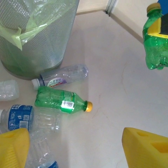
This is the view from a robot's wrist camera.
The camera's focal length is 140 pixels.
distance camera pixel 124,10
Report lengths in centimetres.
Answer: 81
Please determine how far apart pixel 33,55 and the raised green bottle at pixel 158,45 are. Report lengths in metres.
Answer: 0.29
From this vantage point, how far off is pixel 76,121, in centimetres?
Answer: 39
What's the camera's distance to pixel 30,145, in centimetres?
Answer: 27
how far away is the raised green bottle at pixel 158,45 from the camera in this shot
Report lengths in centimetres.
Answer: 32
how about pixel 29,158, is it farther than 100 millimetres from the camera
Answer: yes
